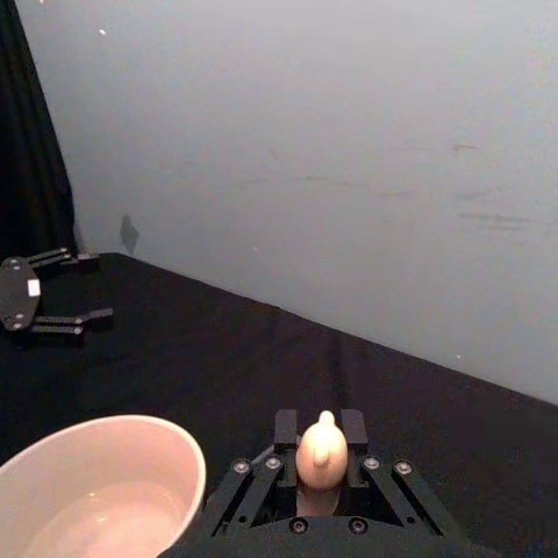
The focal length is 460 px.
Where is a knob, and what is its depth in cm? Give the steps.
Location: (322, 451)
Opposite edges: (297, 450), (348, 450)
Span in the image = 348 − 297 = 51 px
Actual span ≈ 1.6 cm
Distance = focal length × actual span ÷ span in the image = 460 × 1.6 ÷ 51 = 14.4 cm
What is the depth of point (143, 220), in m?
0.79
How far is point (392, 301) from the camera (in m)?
0.50
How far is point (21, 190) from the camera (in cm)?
89.6
